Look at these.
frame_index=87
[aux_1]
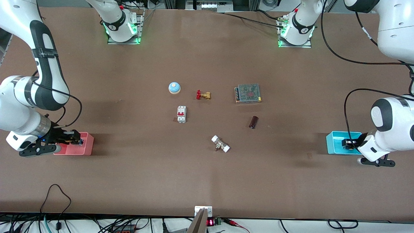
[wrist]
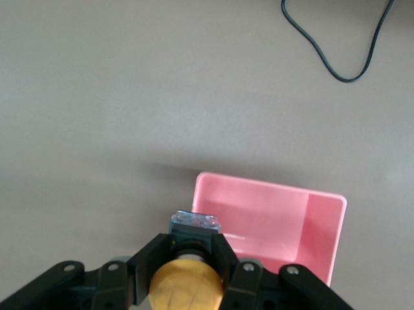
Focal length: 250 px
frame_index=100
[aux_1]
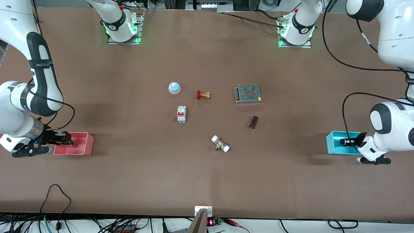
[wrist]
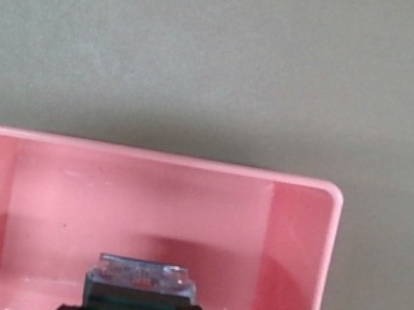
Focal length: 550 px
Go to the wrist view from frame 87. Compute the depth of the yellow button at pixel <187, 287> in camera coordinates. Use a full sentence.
The yellow button at pixel <187, 287> is at a depth of 4.9 in.

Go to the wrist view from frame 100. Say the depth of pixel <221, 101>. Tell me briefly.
The camera sees pixel <221, 101> at a depth of 10.6 in.

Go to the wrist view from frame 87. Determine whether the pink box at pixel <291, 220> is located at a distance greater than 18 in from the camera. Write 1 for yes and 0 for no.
0

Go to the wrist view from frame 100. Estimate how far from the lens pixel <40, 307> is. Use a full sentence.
The estimated depth of pixel <40, 307> from the camera is 10.6 in.

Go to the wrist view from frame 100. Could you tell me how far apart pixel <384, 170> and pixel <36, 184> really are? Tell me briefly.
Straight-line distance, pixel <384, 170> to pixel <36, 184>: 6.8 in.

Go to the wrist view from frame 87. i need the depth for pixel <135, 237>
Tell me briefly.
Pixel <135, 237> appears at a camera distance of 12.3 in.

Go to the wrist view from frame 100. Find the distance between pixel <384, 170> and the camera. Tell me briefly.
Pixel <384, 170> is at a depth of 11.1 in.

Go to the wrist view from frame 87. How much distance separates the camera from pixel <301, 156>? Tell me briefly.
Measured from the camera, pixel <301, 156> is 12.0 in away.

